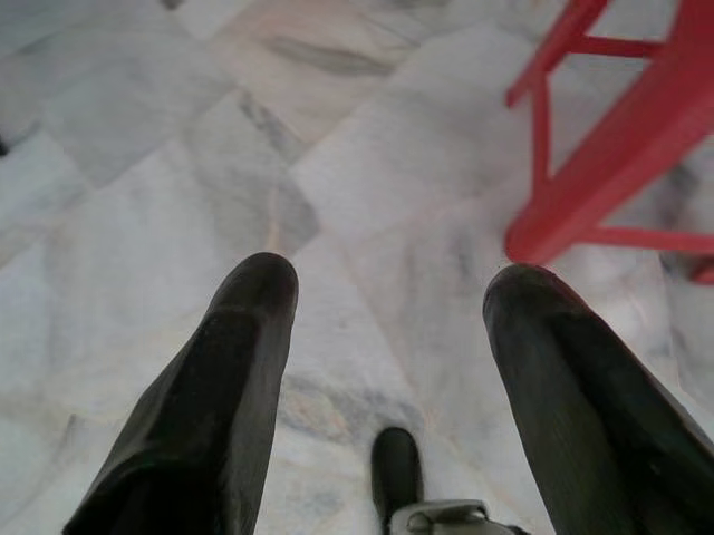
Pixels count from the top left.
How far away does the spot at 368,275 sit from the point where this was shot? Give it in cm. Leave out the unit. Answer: 71.7
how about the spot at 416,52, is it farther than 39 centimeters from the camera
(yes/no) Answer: Yes
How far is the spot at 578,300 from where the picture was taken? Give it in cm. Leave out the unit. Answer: 8.3
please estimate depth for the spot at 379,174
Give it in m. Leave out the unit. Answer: 0.782
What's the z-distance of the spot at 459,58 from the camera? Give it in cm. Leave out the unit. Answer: 85.2
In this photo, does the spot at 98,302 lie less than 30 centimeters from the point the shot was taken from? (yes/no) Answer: No
